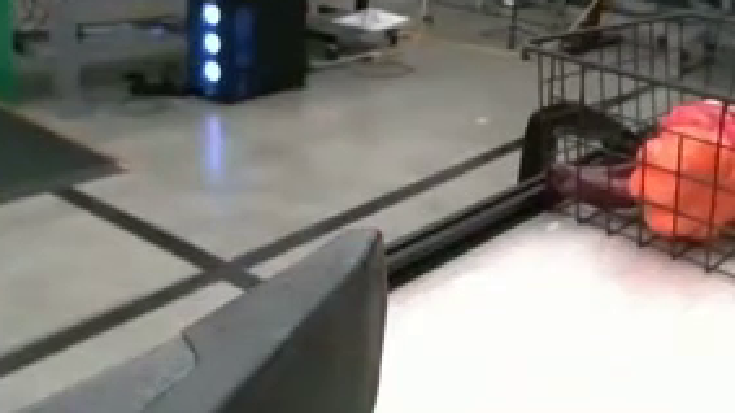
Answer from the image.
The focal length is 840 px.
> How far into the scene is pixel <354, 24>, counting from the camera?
161.7in.
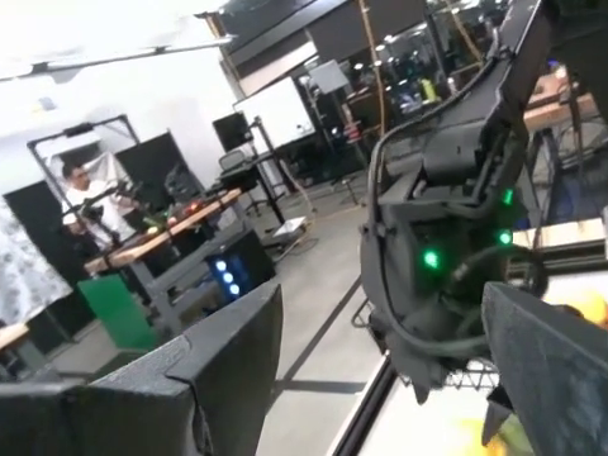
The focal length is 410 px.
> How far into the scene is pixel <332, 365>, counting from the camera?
82.4in.
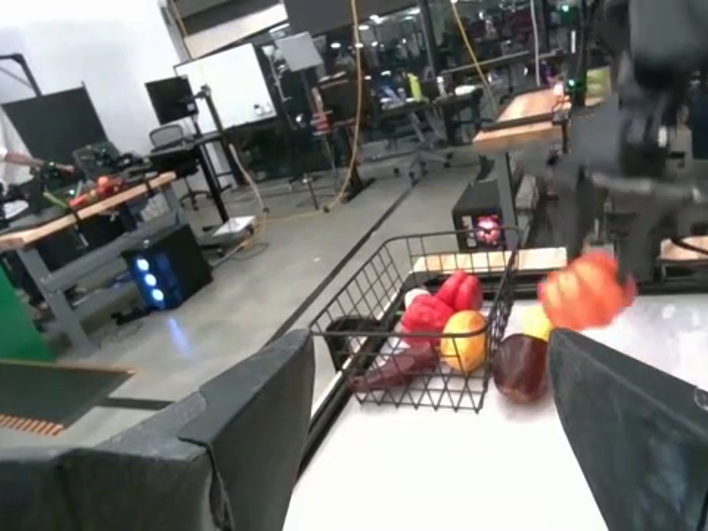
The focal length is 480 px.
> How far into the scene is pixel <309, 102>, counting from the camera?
176.0in.
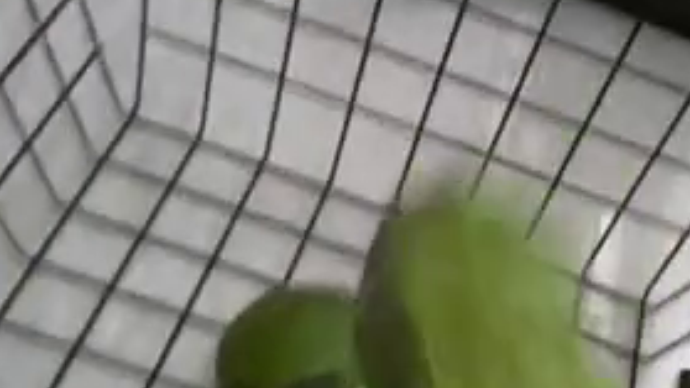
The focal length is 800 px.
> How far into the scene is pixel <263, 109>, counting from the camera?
14.0in.
